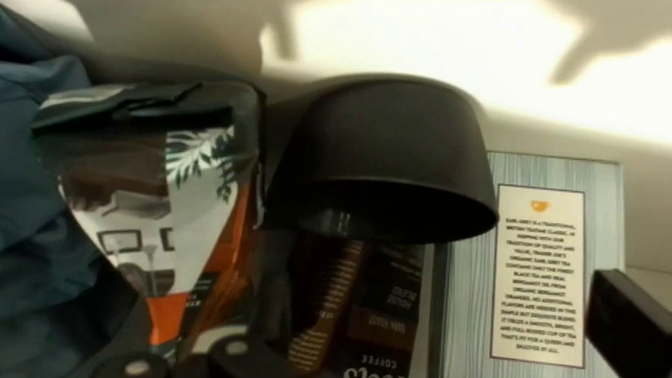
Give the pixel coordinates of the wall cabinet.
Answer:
[417,33]

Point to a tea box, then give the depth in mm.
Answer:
(535, 277), 249 mm

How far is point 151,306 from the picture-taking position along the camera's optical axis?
0.143 metres

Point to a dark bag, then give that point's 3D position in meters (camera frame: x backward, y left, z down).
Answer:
(167,209), at (-0.153, 0.046, 0.006)

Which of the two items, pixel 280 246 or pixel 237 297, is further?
pixel 280 246

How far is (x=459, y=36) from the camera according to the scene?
0.188 m

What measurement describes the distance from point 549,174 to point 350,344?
13.9 cm

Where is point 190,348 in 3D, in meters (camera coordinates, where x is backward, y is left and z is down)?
(-0.212, 0.056, 0.062)

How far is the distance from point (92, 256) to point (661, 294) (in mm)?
424

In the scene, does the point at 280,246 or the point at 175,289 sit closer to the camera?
the point at 175,289

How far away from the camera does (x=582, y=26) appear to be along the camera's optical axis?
0.576 ft

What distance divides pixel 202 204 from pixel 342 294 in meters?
0.160

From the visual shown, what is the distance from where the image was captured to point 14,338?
22.5 cm

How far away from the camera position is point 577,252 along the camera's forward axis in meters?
0.252

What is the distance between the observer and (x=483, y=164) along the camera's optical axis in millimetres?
213

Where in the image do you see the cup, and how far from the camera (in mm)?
(383, 141), 201 mm

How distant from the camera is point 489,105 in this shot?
229 mm

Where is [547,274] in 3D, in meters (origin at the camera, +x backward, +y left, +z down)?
(-0.249, -0.095, 0.039)

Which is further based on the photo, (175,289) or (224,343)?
(175,289)

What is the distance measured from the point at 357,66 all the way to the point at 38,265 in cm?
15.3

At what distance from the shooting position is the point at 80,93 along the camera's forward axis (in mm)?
172
